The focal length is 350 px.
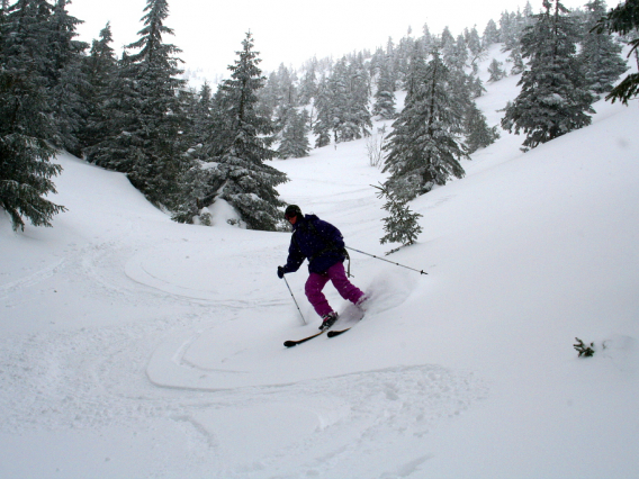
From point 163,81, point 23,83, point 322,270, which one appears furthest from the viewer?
point 163,81

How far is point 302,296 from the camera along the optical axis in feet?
24.3

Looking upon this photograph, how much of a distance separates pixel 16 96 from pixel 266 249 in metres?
8.16

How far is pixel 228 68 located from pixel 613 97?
52.8 ft

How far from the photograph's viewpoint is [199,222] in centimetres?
1658

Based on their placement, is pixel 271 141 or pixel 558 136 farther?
pixel 558 136

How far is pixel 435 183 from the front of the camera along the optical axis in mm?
21460

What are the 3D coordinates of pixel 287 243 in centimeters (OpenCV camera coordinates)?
(-113, 15, 1242)

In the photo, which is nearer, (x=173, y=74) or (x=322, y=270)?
(x=322, y=270)

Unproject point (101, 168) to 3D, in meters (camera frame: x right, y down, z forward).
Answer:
(-14.73, -4.82, 23.67)

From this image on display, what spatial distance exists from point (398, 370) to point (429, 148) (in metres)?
19.2

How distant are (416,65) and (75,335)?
1135 inches

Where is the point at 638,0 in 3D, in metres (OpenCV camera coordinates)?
(4.08, -3.06, 4.63)

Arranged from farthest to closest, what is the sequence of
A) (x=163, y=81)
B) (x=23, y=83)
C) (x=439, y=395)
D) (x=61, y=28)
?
(x=61, y=28) → (x=163, y=81) → (x=23, y=83) → (x=439, y=395)

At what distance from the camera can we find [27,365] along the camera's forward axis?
4571mm

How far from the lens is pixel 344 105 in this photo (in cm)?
6846

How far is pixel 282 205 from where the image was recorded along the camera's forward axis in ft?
61.3

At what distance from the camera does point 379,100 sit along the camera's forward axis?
242ft

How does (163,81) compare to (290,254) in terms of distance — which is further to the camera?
(163,81)

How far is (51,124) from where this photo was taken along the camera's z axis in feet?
34.1

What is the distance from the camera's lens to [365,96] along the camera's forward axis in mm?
73312

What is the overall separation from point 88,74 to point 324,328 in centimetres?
3383

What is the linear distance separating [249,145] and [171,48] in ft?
36.9
